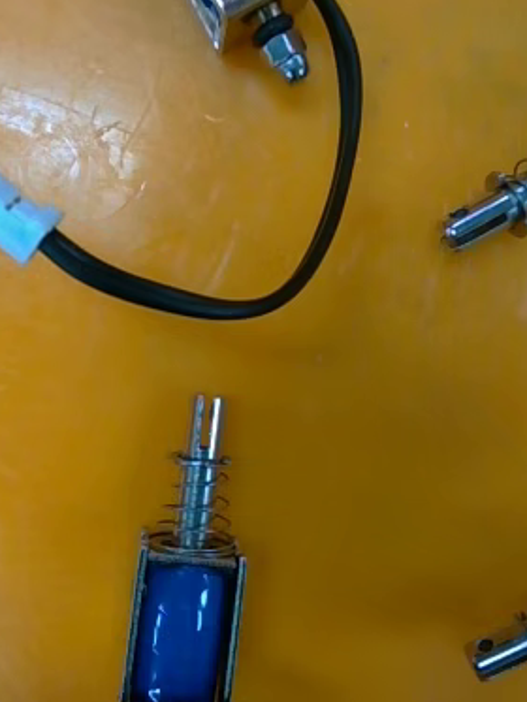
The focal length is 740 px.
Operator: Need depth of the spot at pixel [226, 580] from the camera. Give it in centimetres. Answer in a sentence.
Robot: It's roughly 10.2 cm from the lens.
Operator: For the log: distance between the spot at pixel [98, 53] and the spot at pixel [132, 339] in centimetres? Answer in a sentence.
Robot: It's about 4.1 cm.
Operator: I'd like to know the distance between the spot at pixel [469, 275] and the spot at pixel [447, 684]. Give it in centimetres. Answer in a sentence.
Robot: It comes to 6.6 cm.
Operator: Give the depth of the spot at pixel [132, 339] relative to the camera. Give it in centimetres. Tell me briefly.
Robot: Estimated at 10.9 cm.
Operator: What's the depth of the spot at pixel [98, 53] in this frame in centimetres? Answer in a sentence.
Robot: Its depth is about 10.4 cm.
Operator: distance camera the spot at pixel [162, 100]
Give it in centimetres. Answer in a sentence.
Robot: Its depth is about 10.5 cm.
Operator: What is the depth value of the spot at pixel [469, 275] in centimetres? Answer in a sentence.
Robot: I'd estimate 11.3 cm.
